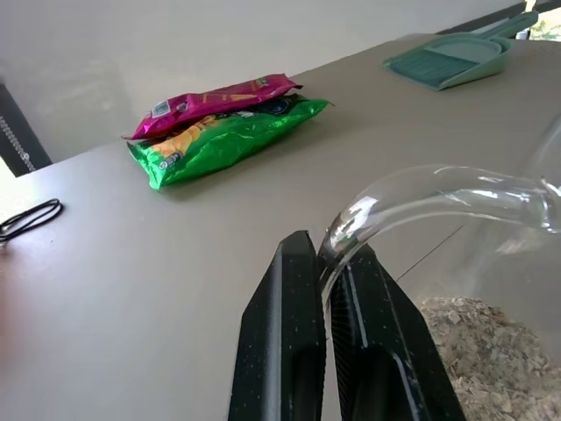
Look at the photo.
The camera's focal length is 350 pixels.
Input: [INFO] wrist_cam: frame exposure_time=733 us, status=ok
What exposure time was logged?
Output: The logged exposure time was 733 us.
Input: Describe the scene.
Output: A black gripper is holding a clear, curved handle over a plain grey surface, with a flaky, light brown material at the lower right. Two shiny packets, one pink and one green, are stacked near the wall. A teal dustpan-like item sits farther back, and a looped black cord lies on the left.
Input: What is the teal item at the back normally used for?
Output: It looks like a small dustpan, which is used for collecting swept-up dirt and crumbs.
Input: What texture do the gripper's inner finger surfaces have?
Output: The visible inner surface is covered in fine ridges.
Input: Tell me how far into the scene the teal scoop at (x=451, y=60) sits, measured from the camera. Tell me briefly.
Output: 0.477m or so.
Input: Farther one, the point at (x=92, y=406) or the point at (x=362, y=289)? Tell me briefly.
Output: The more distant is the point at (x=92, y=406).
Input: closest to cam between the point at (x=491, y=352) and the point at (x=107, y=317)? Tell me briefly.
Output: The point at (x=491, y=352) is in front.
